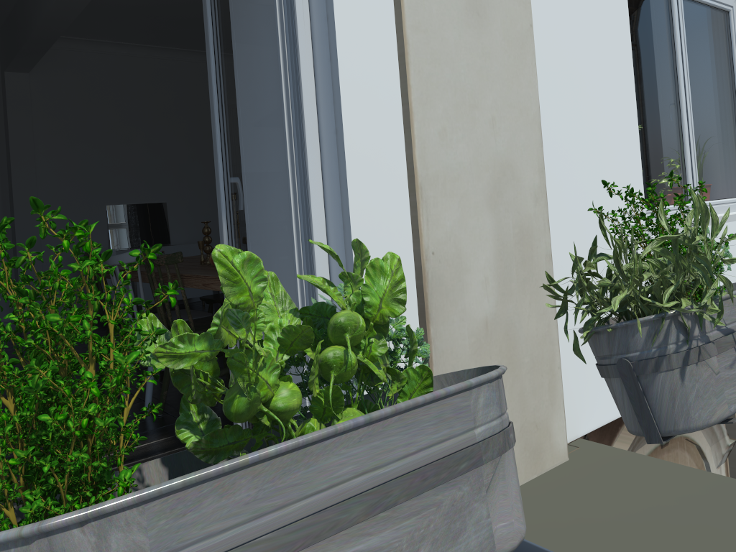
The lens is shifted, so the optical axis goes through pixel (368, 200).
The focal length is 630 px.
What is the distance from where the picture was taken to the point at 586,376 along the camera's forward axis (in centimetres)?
252

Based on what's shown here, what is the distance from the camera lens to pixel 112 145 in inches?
286

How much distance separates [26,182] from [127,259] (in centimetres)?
399

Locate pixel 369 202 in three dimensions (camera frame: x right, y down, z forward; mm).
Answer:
(3, 5, 1880)

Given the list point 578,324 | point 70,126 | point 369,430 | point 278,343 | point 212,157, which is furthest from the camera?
point 212,157

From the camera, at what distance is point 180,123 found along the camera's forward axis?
7.80 metres

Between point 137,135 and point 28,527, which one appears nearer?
point 28,527

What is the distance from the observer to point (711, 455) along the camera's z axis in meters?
3.08

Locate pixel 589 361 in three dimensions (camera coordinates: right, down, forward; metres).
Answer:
(0.89, 0.64, 2.54)

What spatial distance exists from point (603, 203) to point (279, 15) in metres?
1.57

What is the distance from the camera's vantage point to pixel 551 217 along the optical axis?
8.00 feet

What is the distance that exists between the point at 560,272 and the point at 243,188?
12.3m

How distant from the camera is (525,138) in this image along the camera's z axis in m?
2.22

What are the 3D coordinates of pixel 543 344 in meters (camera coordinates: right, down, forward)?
(0.61, 0.50, 2.21)

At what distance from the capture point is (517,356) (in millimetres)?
2121

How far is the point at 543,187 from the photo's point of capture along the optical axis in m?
2.27

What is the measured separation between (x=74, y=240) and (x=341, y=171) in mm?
6017

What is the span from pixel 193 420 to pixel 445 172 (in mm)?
1495

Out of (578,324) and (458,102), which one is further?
(578,324)

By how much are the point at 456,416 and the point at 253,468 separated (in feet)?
0.64

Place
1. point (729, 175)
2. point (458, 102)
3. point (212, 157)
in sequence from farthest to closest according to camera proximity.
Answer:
point (212, 157)
point (729, 175)
point (458, 102)

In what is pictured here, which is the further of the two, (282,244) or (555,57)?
(282,244)

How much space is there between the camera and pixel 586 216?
259 cm
